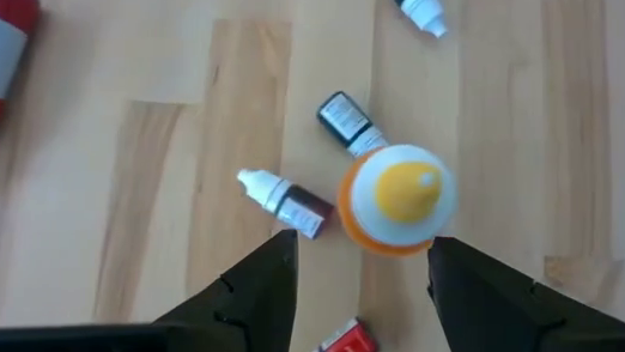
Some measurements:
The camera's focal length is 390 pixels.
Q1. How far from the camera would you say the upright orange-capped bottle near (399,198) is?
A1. Its depth is about 3.7 inches.

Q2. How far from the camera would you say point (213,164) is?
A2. Its depth is about 8.0 inches.

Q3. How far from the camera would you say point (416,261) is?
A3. Its depth is about 7.4 inches.

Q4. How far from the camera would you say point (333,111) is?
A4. Its depth is about 7.3 inches.

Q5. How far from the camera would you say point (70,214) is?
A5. Its depth is about 8.1 inches.

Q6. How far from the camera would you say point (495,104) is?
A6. Its depth is about 7.7 inches.

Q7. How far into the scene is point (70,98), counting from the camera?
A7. The depth is 8.4 inches.

